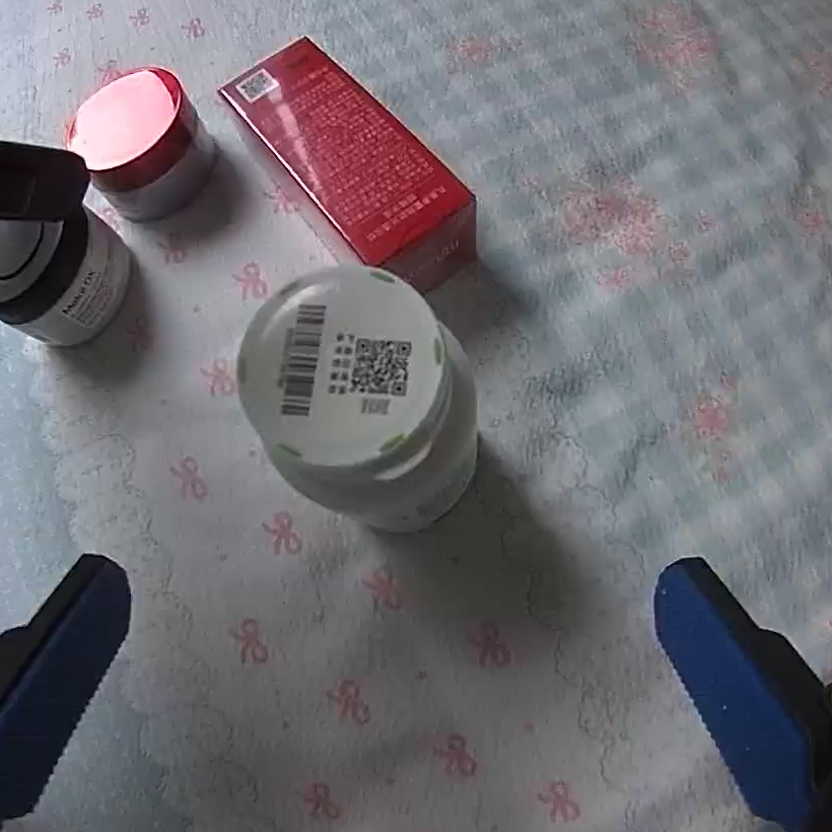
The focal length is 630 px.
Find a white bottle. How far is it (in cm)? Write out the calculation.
Position in the image: (355, 384)
Edge pixels: (276, 468), (449, 333)
Size in pixels = √((449 - 276)² + (468 - 333)²) = 219 px
Physical size ≈ 3.6 cm
Distance = focal length × physical size / size in pixels = 630 × 3.6 / 219 = 10.4 cm
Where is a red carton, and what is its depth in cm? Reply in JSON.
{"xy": [372, 191], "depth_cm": 17.6}
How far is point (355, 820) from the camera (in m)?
0.16
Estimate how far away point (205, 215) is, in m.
0.23
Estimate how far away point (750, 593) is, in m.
0.16
